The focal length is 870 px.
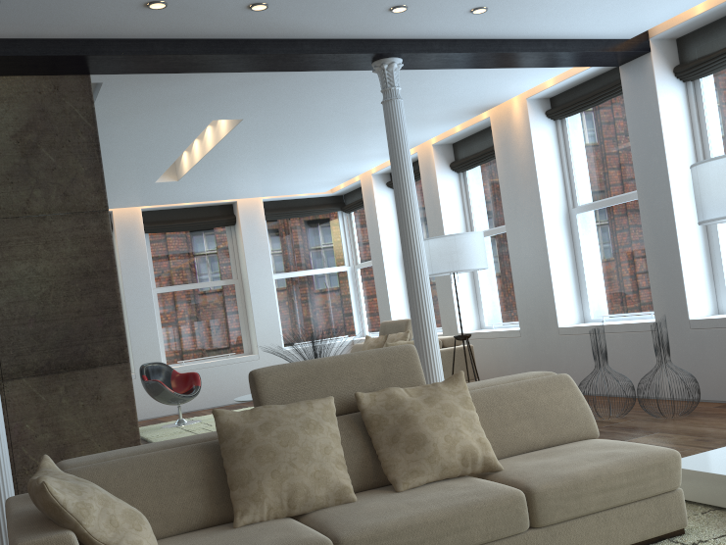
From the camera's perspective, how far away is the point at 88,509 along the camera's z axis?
2.72 metres

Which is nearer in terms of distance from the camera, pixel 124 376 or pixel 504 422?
pixel 504 422

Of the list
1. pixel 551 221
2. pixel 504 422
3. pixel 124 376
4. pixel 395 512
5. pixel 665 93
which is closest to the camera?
pixel 395 512

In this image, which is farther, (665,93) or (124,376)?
(665,93)

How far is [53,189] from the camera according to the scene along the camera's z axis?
5.62m

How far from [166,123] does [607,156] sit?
4.13 meters

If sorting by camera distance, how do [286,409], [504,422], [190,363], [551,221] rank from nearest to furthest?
[286,409] → [504,422] → [551,221] → [190,363]

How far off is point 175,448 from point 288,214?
10.3 meters

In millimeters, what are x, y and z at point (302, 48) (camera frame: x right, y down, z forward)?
(-409, -1511, 5930)

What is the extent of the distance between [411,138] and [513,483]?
7.09 metres

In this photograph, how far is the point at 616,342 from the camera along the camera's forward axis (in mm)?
7906

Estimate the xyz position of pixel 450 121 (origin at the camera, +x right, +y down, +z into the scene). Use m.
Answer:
(0.94, -1.62, 9.35)

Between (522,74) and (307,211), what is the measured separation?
650 centimetres

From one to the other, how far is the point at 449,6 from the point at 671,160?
2.58 meters

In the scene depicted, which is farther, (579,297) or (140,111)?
(579,297)

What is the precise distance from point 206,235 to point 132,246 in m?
1.22

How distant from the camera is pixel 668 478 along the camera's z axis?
138 inches

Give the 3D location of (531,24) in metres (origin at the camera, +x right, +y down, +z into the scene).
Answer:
(1.22, -1.79, 6.33)

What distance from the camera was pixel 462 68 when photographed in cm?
686

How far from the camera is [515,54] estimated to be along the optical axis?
21.9 feet

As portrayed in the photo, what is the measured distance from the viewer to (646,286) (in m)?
7.96

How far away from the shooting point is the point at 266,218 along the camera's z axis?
44.4 ft

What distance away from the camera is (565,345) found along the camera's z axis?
339 inches
